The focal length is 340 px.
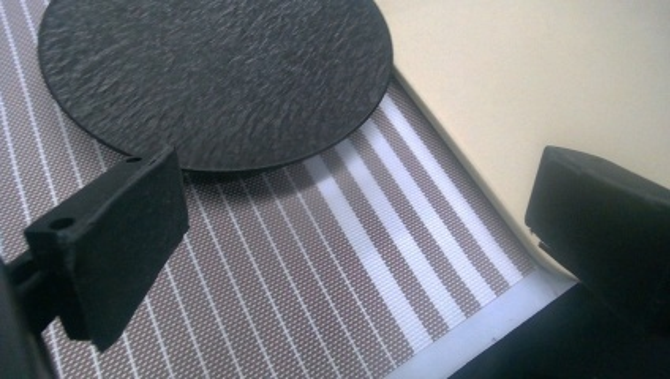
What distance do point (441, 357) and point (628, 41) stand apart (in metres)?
0.335

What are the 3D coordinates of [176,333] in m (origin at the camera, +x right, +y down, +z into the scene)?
(-0.073, 0.066, 0.156)

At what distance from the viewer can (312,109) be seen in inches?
8.00

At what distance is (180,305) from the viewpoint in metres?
0.161

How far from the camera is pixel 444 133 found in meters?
0.226

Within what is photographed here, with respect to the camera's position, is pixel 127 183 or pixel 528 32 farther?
pixel 528 32

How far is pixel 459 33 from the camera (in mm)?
275

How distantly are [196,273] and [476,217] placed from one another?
162 millimetres

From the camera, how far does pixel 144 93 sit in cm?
19.4

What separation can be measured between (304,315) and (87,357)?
0.311 ft

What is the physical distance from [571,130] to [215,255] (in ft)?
0.844

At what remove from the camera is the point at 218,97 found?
0.202 meters

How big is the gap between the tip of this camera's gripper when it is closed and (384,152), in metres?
0.117

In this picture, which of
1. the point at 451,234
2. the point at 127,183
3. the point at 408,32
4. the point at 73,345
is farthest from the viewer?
the point at 408,32

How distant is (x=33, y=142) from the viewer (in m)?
0.184

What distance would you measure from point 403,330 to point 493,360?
4.8 cm

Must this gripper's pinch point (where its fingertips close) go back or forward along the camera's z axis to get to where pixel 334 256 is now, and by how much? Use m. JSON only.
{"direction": "forward", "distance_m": 0.076}

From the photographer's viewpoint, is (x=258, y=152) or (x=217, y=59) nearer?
(x=258, y=152)

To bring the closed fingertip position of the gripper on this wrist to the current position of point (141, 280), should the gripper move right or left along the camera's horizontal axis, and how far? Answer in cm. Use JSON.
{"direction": "left", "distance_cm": 4.4}

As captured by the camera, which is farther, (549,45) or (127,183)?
(549,45)

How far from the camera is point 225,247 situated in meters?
0.177

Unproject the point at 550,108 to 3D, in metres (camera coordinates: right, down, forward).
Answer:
(0.162, -0.061, 0.255)

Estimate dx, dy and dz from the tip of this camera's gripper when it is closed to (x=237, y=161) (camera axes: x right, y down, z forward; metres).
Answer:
(-0.055, -0.010, 0.070)

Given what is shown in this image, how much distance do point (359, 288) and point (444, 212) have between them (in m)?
0.071

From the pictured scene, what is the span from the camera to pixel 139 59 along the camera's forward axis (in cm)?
20.5

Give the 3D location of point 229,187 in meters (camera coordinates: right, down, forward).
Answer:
(-0.059, -0.002, 0.192)

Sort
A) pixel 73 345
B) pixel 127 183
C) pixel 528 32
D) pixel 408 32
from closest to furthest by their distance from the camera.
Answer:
pixel 127 183 → pixel 73 345 → pixel 408 32 → pixel 528 32
